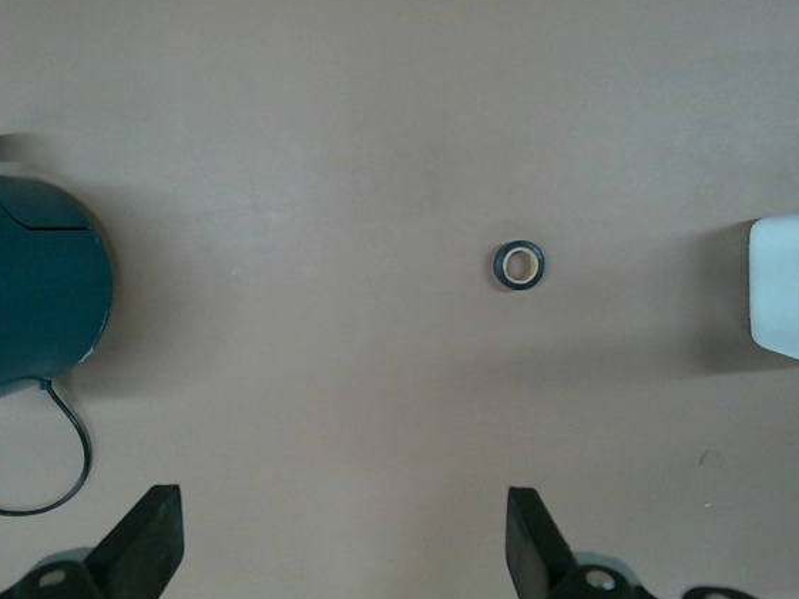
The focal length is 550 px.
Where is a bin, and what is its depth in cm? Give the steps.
Position in the image: (789, 288)
Edges: (789, 216), (789, 356)
Apparent size = 356 - 216 = 140 px
Actual size: about 13.6 cm
Distance from the camera = focal length * actual size / apparent size = 550 * 13.6 / 140 = 53.4 cm
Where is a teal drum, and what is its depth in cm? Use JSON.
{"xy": [4, 302], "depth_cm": 44.7}
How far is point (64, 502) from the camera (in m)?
0.669
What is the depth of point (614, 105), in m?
0.576
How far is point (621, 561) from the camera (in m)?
0.652
